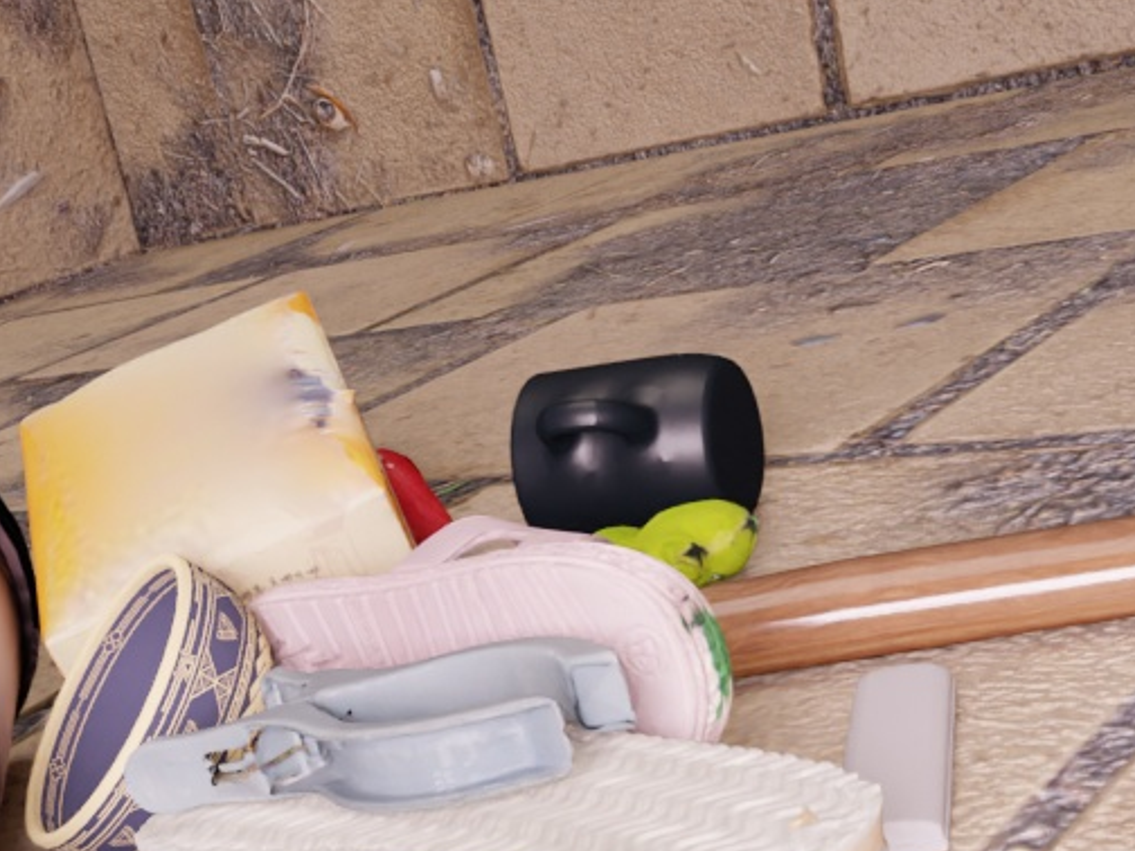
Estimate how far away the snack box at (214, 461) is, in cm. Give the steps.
Edges: (27, 539), (364, 424)
Real size ≈ 14.8 cm
Size in pixels = sqrt((364 - 27)^2 + (539 - 424)^2) = 356 px
Focal length ≈ 2070 px
Depth = focal length * real size / size in pixels = 2070 * 14.8 / 356 = 86.1 cm
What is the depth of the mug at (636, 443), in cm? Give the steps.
Edges: (510, 461), (761, 423)
Real size ≈ 11.5 cm
Size in pixels = sqrt((761 - 510)^2 + (461 - 423)^2) = 254 px
Depth = focal length * real size / size in pixels = 2070 * 11.5 / 254 = 93.7 cm
